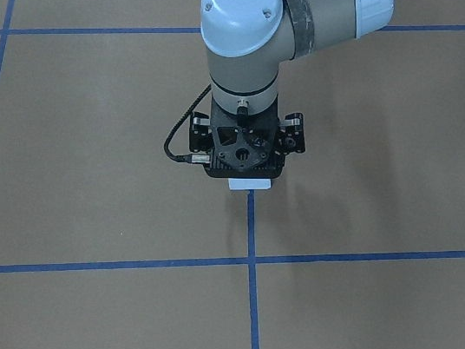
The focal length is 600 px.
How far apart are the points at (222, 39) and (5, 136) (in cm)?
50.3
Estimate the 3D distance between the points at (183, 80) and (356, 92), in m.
0.278
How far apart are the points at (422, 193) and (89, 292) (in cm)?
49.2
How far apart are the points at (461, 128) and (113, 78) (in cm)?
55.4
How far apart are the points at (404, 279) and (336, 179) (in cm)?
17.6
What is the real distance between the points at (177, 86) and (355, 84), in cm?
28.3
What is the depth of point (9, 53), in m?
0.959
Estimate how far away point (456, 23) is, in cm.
102.5
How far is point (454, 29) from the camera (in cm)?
102.1
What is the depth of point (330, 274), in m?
0.833
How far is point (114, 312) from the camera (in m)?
0.799
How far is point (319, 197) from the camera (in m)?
0.880
